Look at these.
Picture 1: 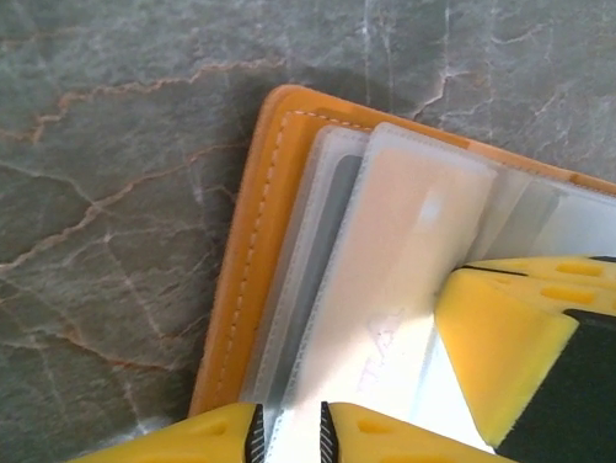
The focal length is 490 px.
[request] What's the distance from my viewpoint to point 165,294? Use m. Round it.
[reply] 0.09
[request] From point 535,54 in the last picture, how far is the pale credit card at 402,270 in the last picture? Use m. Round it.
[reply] 0.06
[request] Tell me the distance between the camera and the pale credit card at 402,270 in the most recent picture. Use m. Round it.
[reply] 0.11
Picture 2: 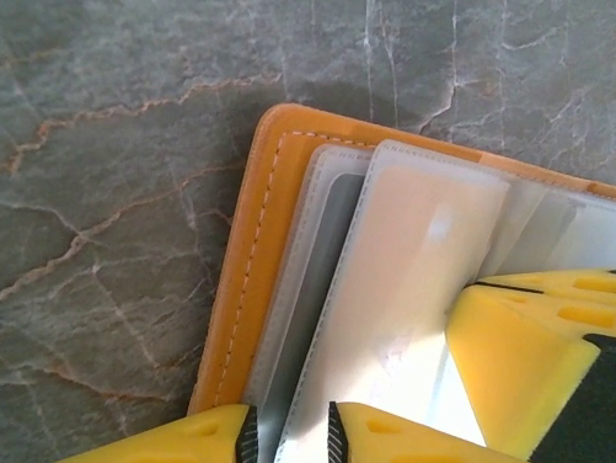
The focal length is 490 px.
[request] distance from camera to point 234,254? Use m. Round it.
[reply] 0.08
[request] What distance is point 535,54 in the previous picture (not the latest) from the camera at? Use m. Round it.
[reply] 0.12
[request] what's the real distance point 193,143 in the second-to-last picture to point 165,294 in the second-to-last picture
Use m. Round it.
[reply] 0.03
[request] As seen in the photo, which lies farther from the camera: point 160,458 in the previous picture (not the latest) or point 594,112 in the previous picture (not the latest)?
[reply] point 594,112 in the previous picture (not the latest)
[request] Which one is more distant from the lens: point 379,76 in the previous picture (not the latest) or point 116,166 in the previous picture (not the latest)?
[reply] point 379,76 in the previous picture (not the latest)
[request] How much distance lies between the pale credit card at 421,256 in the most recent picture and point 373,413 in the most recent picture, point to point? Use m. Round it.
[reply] 0.04
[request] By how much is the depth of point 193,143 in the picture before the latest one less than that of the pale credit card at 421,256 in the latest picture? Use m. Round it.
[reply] 0.03
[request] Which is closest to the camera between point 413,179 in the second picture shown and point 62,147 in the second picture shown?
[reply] point 62,147 in the second picture shown
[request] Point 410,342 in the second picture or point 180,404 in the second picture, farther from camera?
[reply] point 410,342 in the second picture
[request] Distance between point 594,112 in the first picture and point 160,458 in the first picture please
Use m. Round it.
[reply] 0.15
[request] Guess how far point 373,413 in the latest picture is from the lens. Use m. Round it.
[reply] 0.08
